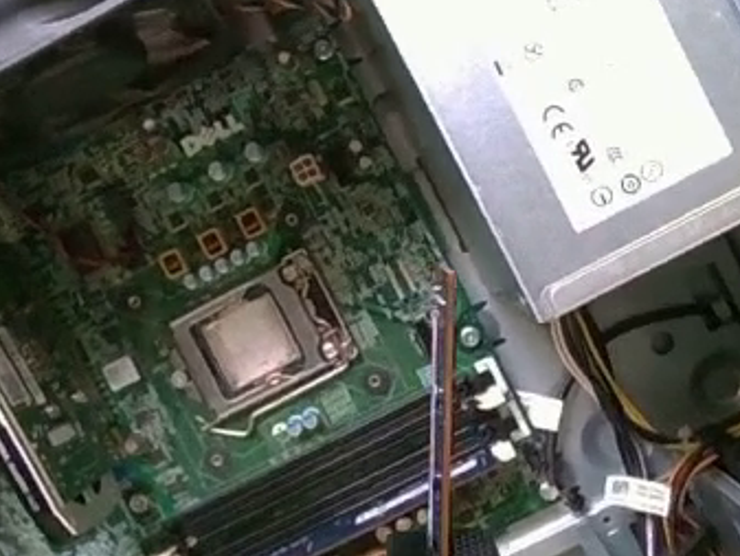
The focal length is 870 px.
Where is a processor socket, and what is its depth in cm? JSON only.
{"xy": [268, 341], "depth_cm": 35.9}
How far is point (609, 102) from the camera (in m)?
0.211
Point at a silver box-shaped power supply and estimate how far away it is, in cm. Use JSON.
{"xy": [585, 62], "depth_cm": 21.1}
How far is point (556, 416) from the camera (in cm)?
36.2
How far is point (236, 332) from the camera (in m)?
0.359
